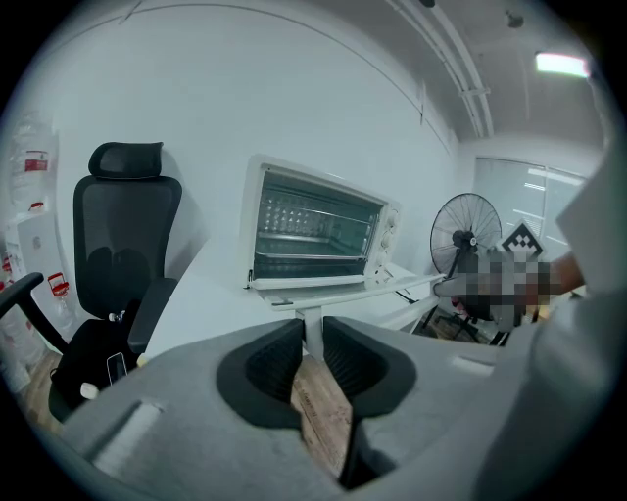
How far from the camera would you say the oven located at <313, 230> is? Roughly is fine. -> around 58 cm
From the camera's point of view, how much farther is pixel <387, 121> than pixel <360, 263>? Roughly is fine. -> around 39 cm
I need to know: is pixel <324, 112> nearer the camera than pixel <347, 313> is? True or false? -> false
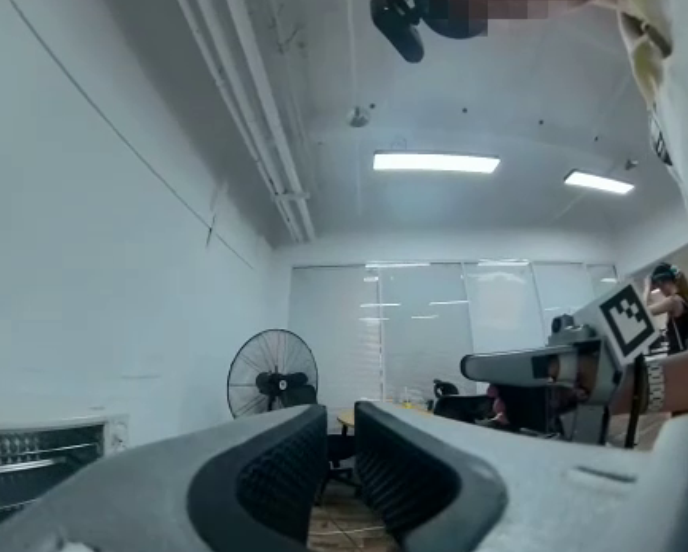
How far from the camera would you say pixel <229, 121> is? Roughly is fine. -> around 193 cm
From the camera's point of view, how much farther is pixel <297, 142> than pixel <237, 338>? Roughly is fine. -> around 32 cm
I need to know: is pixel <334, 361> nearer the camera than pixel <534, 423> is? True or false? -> false
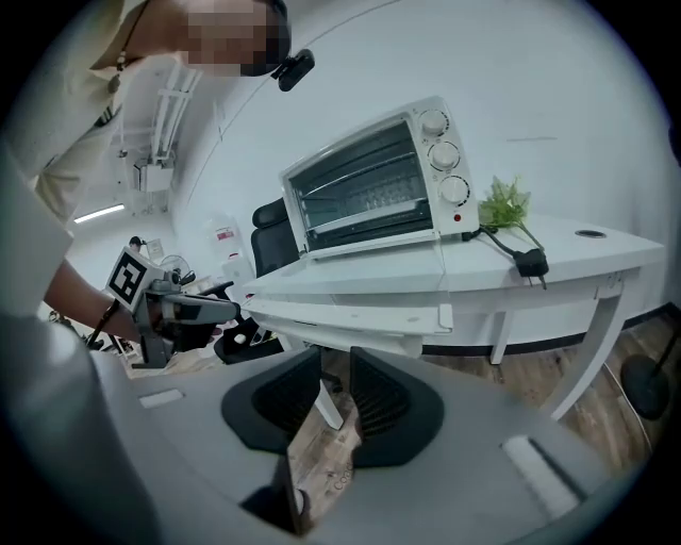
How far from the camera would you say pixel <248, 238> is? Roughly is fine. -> around 139 cm
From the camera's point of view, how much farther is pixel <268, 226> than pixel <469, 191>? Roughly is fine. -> around 82 cm
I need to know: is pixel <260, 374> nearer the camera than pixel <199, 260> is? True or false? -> true
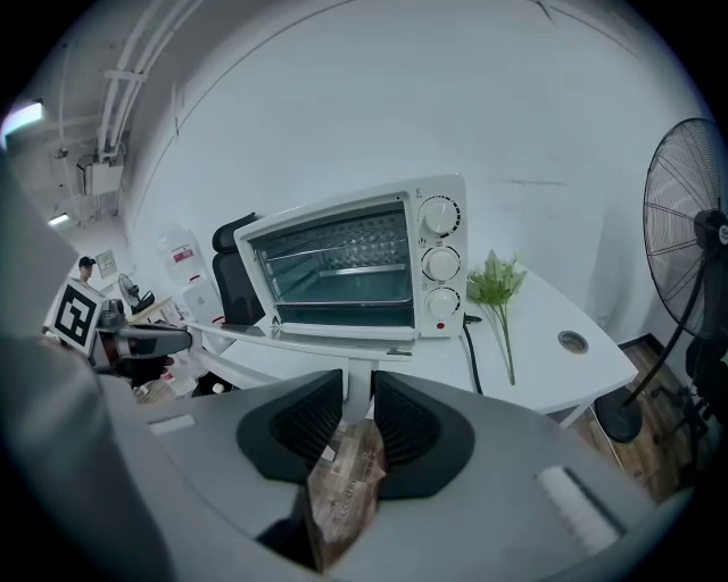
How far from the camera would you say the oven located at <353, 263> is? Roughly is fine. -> around 52 cm
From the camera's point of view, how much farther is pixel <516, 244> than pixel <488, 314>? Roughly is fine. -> around 21 cm
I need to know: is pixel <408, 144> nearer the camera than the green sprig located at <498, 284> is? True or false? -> false
